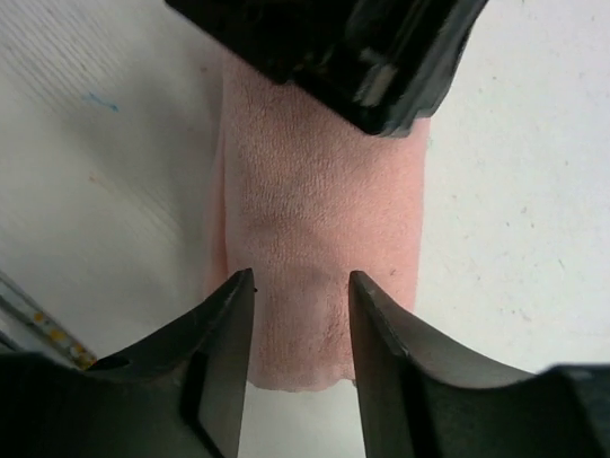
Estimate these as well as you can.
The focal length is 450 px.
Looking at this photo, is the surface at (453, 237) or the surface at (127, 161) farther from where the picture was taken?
surface at (453, 237)
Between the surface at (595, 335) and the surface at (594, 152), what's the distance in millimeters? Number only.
158
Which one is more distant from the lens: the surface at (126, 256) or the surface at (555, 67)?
surface at (555, 67)
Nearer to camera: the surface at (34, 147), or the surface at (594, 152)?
surface at (34, 147)
